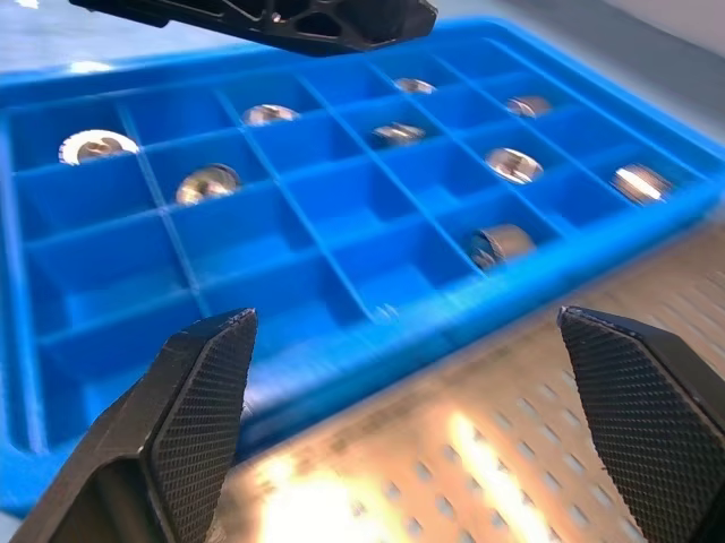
How far off is the point at (495, 391) from whoever took this picture? Report lengths in centimetres.
Measured from the camera, the point at (495, 391) is 20.1 cm away.

Say whether the point at (198, 208) is located less than 10 cm from the camera that shot this.
No.

What's the depth of the point at (28, 457) in this frame? Report lengths in centimetres.
From where the picture was taken, the point at (28, 457) is about 11.9 cm away.

How far away does the point at (198, 360) sit from the point where this was shot? Report lengths in centimetres.
Along the camera's viewing axis, the point at (198, 360) is 7.3 cm out.

camera to the point at (148, 200) distance pls
Report lengths in centimetres.
The camera depth at the point at (148, 200) is 24.8 cm.

